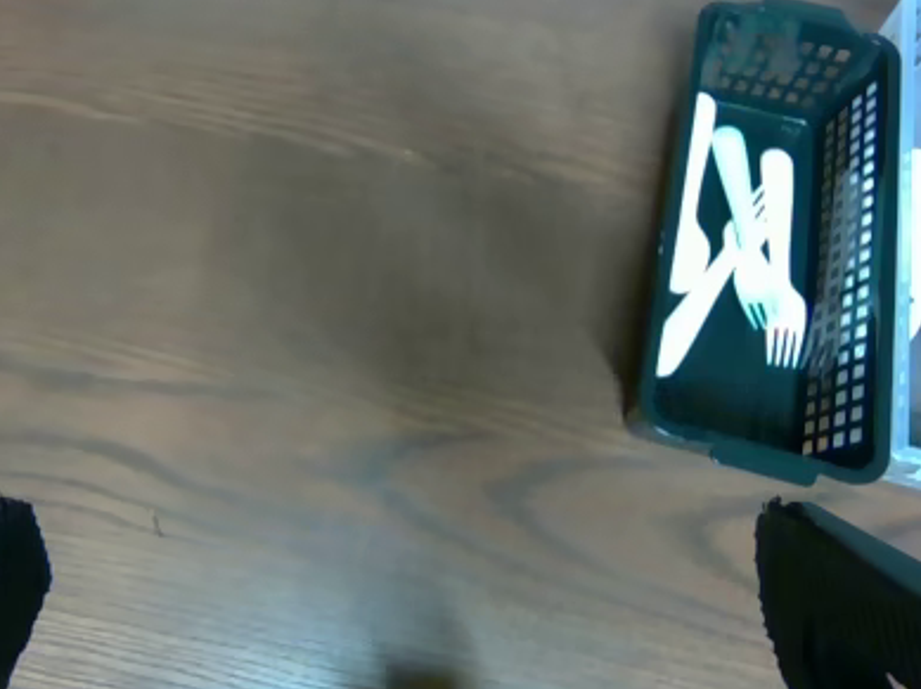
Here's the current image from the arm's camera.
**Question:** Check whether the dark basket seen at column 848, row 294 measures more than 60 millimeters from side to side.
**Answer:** Yes.

